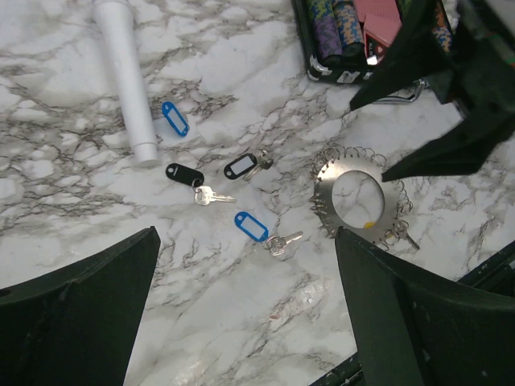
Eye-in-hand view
Question: To list the blue-tagged key at (256, 231) ahead of the white cylinder at (111, 14) when naming things across the image from one edge to the other, which edge, right or left, do you begin at?
Answer: right

Question: Would it be wrong to say the gripper is to the right of the white cylinder at (111, 14) in the wrist camera image?
Answer: no

Question: If a scanner read this picture from top to bottom, which of the blue-tagged key at (256, 231) or the black-tagged key at (240, 166) would get scanned first?
Answer: the black-tagged key

